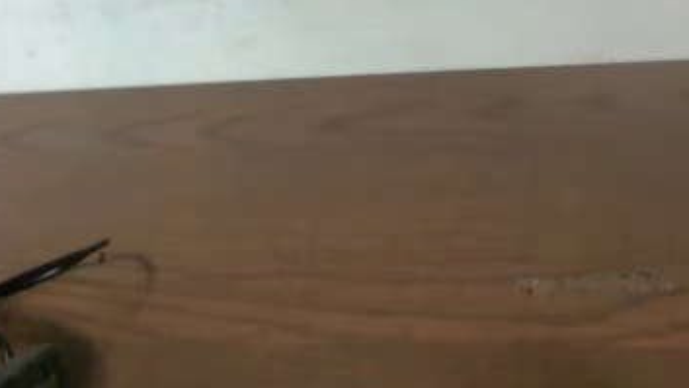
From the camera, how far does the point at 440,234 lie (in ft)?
1.298

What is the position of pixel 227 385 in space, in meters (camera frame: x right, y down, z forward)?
(-0.058, 0.095, 0.321)

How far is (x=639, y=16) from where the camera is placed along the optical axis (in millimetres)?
528

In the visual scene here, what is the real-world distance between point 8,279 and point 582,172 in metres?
0.389

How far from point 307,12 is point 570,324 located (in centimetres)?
37.5

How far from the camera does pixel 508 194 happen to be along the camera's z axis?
16.58 inches

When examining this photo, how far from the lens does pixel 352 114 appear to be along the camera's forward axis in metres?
0.551

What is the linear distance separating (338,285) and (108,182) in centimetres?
24.0

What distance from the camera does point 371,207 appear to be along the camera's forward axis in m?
0.431

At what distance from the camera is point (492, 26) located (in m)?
0.551

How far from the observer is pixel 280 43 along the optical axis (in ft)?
1.951

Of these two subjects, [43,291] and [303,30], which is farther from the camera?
[303,30]

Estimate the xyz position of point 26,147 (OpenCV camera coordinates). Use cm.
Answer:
(-28.9, -4.3, 58.9)

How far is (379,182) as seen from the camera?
0.455 meters

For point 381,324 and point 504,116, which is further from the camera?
point 504,116

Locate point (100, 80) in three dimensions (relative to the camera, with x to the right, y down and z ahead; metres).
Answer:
(-0.248, -0.116, 0.655)

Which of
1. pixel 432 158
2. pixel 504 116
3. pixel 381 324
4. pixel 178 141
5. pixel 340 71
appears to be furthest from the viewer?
pixel 340 71

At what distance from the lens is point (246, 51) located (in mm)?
605

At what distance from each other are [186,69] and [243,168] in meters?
0.182

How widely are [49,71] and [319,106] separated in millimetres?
297

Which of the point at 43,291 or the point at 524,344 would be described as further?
the point at 43,291

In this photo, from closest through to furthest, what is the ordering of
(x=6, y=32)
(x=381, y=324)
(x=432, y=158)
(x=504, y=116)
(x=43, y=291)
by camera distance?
(x=381, y=324)
(x=43, y=291)
(x=432, y=158)
(x=504, y=116)
(x=6, y=32)

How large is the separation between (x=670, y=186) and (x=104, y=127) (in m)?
0.481
